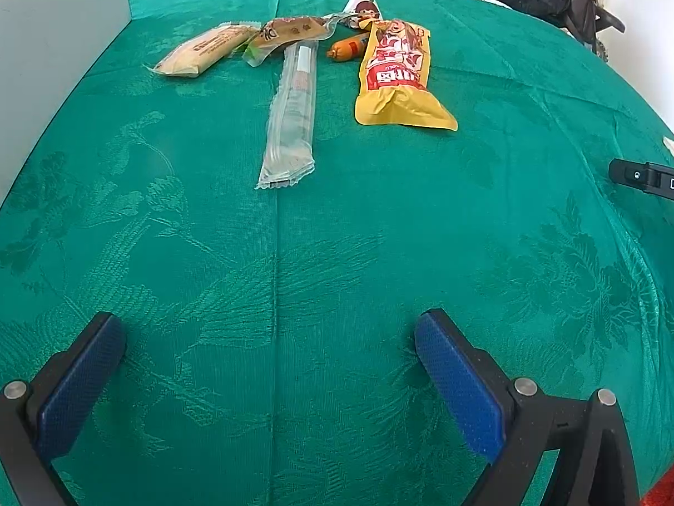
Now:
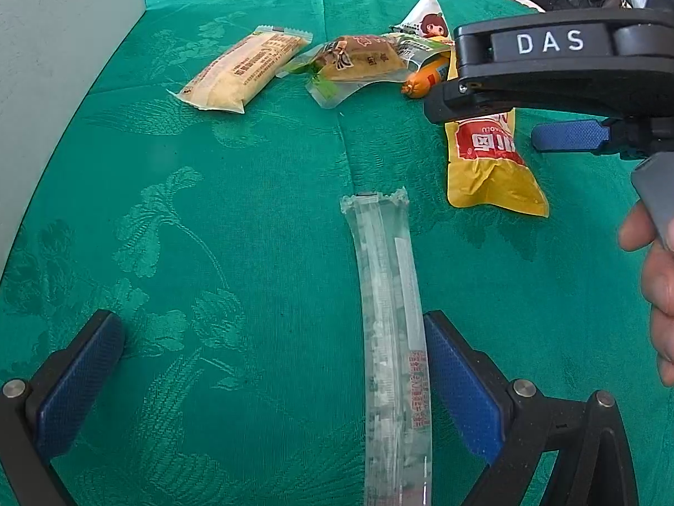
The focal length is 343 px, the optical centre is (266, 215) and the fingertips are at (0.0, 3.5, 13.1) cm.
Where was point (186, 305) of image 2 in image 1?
[143, 187]
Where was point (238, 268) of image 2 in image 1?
[184, 163]
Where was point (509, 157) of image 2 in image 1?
[409, 84]
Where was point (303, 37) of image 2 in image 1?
[253, 25]
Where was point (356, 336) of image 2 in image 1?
[268, 198]
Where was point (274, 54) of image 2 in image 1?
[226, 36]
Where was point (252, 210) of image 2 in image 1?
[199, 132]
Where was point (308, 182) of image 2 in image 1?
[243, 114]
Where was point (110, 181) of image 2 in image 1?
[97, 125]
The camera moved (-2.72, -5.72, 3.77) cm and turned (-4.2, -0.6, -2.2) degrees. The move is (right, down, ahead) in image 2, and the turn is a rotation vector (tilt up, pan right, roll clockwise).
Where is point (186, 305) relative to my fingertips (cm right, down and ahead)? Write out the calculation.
In image 1: (143, 187)
Lens distortion: small
Corrected for the turn = (143, 187) rotated by (4.2, 0.6, 2.2) degrees = (148, 157)
Shift in y = 157 - 305 = -148 px
Pixels from centre = 157 - 215 = -58 px
Depth = (focal length * move down - pixels from centre * move ahead) / shift = (343 * (-5.72) - (-58) * 3.77) / (-148) = (-1961.96 - (-218.66)) / (-148) = -1743.3 / (-148) = 11.8 cm
Right of the camera ~ -2.9 cm
Down from the camera ~ 3.3 cm
From the fingertips = (right, down, depth) - fingertips = (-2.9, 3.3, 11.8) - (0.0, 3.5, 13.1) = (-2.9, -0.2, -1.3) cm
If I closed now, would that point be between the fingertips? maybe
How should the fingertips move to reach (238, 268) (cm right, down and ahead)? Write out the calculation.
In image 1: (184, 163)
Lens distortion: small
Corrected for the turn = (184, 163) rotated by (4.2, 0.6, 2.2) degrees = (189, 134)
Shift in y = 134 - 268 = -134 px
Pixels from centre = 134 - 215 = -81 px
Depth = (focal length * move down - pixels from centre * move ahead) / shift = (343 * (-5.72) - (-81) * 3.77) / (-134) = (-1961.96 - (-305.37)) / (-134) = -1656.59 / (-134) = 12.4 cm
Right of the camera = (x - centre x) * depth / focal length = (238 - 266) * 12.4 / 343 = -1.0 cm
Down from the camera = (y - centre y) * depth / focal length = (268 - 215) * 12.4 / 343 = 1.9 cm
From the fingertips = (right, down, depth) - fingertips = (-1.0, 1.9, 12.4) - (0.0, 3.5, 13.1) = (-1.0, -1.6, -0.7) cm
If I closed now, would that point be between the fingertips? maybe
